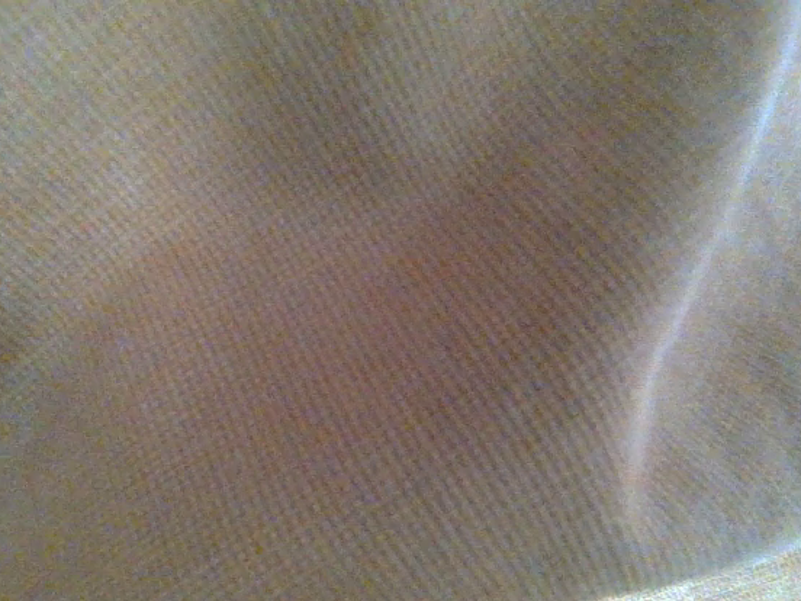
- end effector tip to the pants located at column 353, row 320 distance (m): 0.044
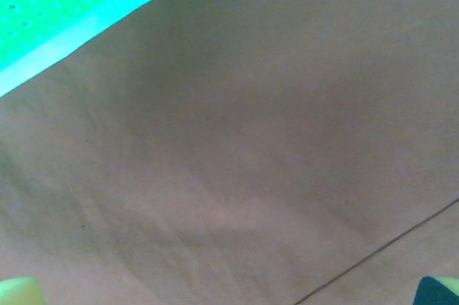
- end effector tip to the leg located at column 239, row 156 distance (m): 0.084
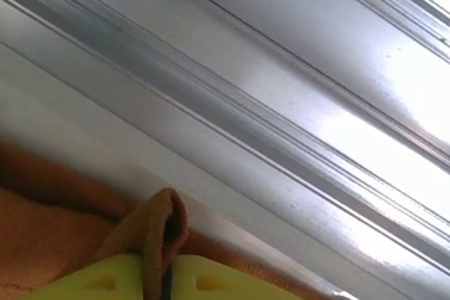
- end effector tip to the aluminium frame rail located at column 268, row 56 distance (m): 0.043
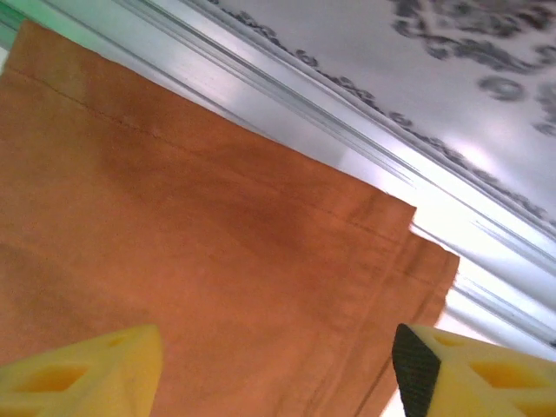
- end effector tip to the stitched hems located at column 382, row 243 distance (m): 0.086
